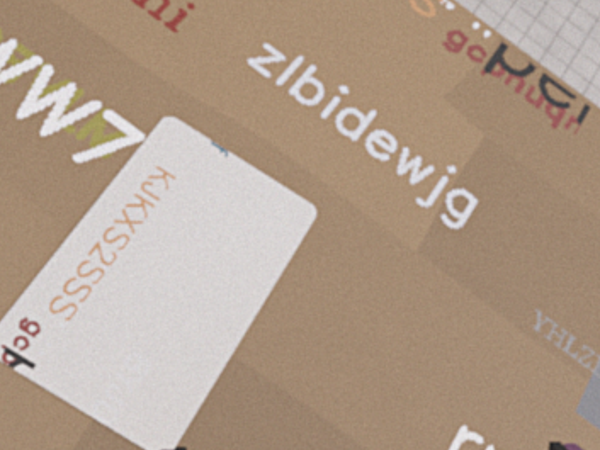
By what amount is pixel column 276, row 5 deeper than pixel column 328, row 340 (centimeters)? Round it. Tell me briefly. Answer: Just about 4 centimeters.
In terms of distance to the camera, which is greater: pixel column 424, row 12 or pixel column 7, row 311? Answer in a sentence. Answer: Pixel column 424, row 12 is farther.
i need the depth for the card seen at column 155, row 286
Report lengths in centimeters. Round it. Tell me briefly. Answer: 19 centimeters from the camera.
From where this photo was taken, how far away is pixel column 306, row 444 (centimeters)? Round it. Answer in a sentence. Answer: Its depth is about 19 centimeters.
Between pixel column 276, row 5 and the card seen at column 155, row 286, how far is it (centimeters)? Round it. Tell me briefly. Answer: Approximately 11 centimeters.
